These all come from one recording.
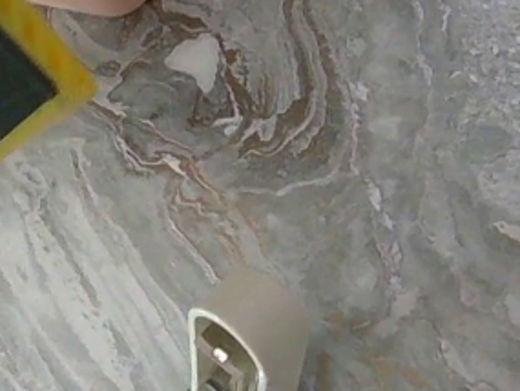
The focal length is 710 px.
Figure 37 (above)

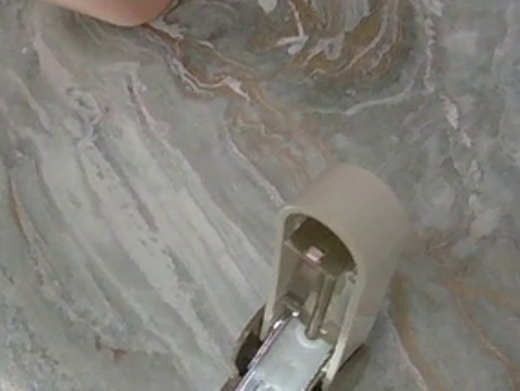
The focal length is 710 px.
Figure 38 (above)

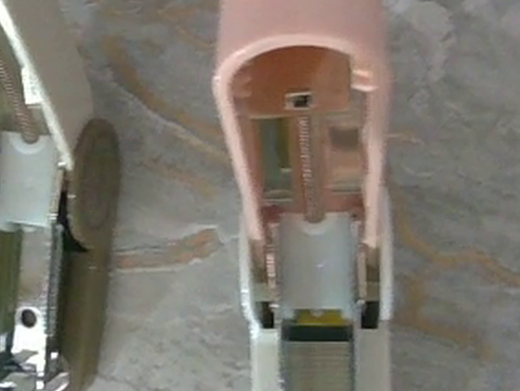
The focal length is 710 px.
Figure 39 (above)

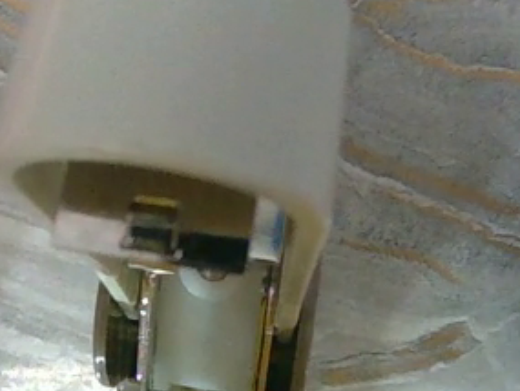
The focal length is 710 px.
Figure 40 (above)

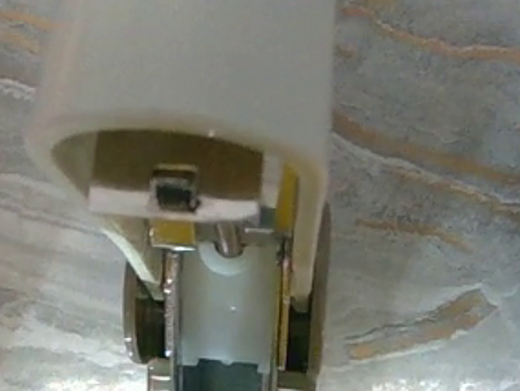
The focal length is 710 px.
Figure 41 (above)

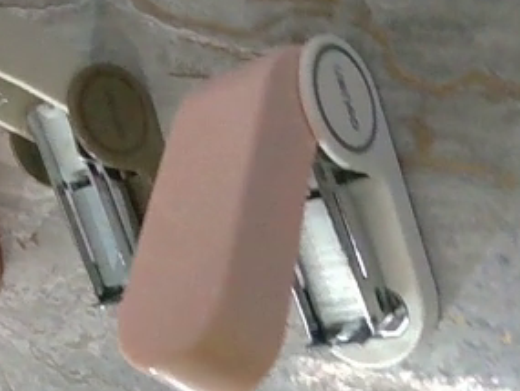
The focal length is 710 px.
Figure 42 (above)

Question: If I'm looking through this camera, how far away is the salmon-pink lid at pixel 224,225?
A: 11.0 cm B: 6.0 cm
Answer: A

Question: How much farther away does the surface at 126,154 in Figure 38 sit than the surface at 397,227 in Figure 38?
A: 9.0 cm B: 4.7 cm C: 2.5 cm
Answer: A

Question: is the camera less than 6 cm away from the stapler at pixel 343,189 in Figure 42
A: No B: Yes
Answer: A

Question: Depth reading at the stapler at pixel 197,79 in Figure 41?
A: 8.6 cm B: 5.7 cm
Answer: B

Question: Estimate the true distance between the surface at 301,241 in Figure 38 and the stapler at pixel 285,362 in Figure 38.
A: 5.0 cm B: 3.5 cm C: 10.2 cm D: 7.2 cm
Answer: A

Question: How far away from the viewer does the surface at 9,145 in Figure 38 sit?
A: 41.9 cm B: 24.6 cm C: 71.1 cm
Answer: B

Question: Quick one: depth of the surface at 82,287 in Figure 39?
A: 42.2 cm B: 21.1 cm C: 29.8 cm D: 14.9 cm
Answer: D

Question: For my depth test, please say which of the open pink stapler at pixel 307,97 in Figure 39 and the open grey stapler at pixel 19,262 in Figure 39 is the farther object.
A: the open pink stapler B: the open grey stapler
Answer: B

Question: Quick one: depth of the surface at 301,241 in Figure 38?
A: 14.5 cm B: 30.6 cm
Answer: A

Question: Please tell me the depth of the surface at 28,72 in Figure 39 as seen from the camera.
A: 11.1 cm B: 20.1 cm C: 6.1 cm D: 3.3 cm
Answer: A

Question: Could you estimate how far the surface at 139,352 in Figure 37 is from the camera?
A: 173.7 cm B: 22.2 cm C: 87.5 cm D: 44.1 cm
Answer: B

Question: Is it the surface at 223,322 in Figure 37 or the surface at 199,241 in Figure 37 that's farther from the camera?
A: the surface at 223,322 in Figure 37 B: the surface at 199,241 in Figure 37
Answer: B

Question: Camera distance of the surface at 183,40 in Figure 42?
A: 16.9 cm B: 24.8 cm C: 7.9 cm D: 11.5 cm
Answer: A

